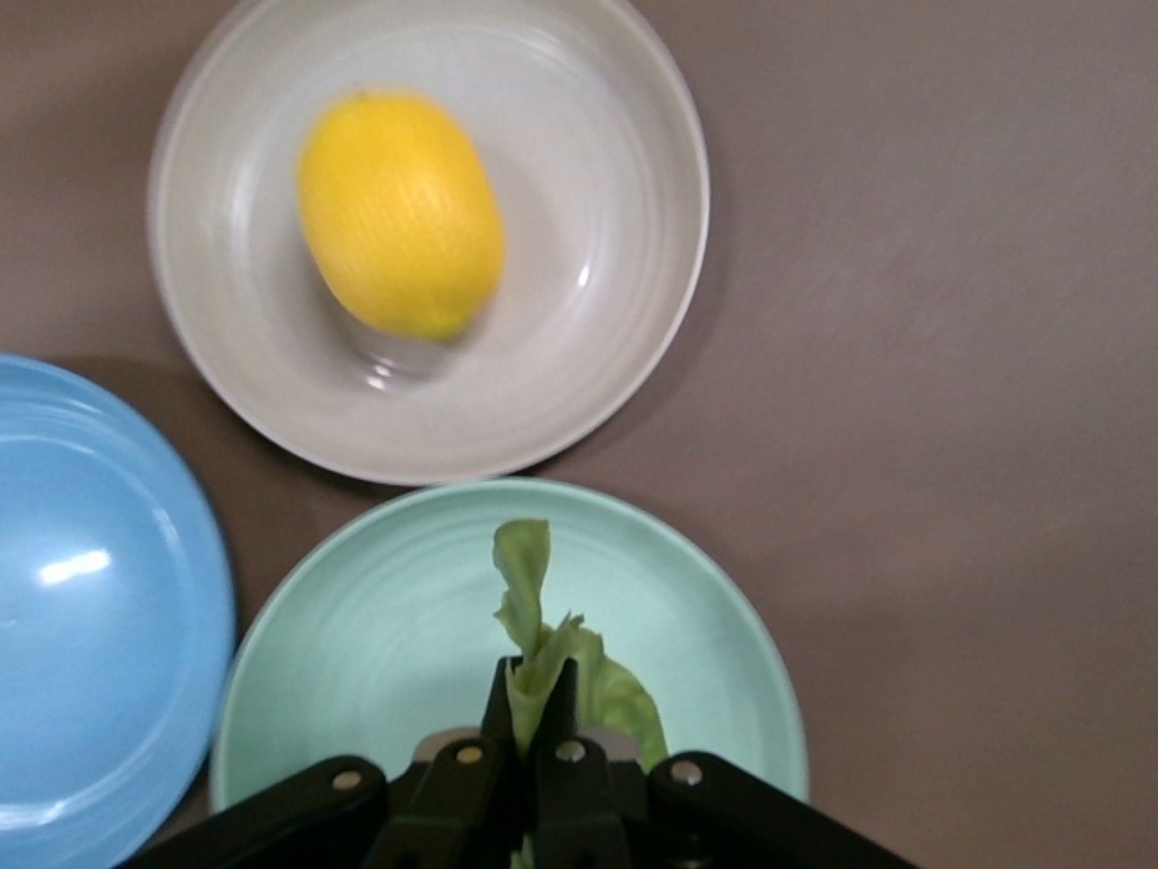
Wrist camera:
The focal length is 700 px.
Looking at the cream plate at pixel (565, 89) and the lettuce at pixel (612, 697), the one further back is the cream plate.
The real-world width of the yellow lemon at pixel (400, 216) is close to 5.9 cm.
